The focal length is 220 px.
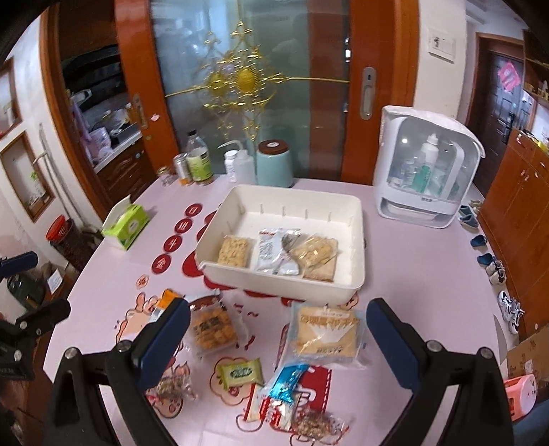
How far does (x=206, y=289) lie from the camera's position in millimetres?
428

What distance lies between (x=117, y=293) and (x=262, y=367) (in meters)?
0.396

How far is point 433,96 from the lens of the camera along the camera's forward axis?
41.0 centimetres

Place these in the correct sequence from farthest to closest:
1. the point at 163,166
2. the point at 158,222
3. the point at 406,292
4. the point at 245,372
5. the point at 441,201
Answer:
the point at 163,166 → the point at 158,222 → the point at 441,201 → the point at 406,292 → the point at 245,372

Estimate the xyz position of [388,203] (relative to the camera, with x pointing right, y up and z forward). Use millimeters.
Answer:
(293, 55, 508)

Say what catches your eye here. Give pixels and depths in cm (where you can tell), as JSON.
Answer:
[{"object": "white cabinet", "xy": [425, 170], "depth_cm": 43.1}, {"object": "white bin", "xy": [356, 241]}, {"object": "tabletop", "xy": [420, 262], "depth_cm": 43.3}, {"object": "teal canister", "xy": [274, 162], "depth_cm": 59.2}]

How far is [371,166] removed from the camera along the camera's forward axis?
63.8cm

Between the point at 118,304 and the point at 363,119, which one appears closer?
the point at 118,304

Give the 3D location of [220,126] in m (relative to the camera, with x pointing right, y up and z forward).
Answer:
(-0.186, 0.335, 0.684)

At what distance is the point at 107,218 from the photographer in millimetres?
475

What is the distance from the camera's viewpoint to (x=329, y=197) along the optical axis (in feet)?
1.641

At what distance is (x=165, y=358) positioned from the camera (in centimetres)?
7.3

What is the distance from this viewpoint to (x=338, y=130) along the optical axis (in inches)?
23.93

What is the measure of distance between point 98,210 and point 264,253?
132.3cm

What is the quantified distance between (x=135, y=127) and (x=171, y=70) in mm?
1193

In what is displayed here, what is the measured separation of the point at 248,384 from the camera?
0.939ft

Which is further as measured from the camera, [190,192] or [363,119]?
[190,192]

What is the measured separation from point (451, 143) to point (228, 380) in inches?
26.79
